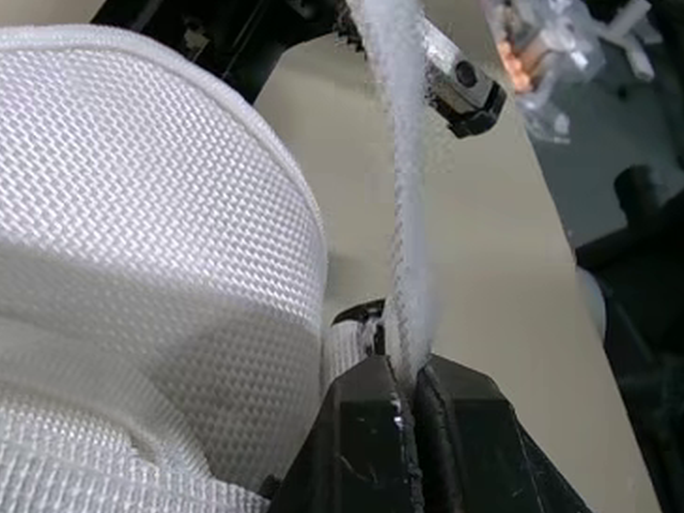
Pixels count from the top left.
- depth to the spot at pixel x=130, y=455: 68mm
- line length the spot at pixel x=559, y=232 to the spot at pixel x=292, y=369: 164mm
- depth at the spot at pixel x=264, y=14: 146mm
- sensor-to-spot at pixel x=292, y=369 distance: 110mm
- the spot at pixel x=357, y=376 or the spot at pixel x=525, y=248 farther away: the spot at pixel x=525, y=248
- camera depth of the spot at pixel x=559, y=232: 251mm
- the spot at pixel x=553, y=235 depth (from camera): 249mm
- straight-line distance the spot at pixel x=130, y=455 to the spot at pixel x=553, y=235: 203mm
